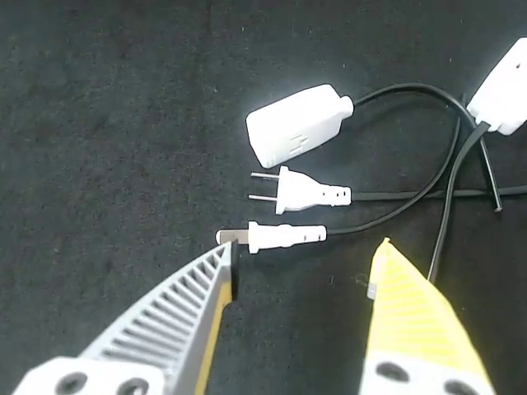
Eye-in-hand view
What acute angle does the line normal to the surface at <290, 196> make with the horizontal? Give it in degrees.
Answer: Around 69 degrees.
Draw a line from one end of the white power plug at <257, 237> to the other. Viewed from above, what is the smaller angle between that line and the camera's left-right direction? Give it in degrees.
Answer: Around 0 degrees.
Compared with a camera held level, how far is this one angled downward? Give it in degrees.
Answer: Around 69 degrees.
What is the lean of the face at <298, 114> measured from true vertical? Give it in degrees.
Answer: Around 84 degrees.
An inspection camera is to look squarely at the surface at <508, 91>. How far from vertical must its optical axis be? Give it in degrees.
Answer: Around 12 degrees.
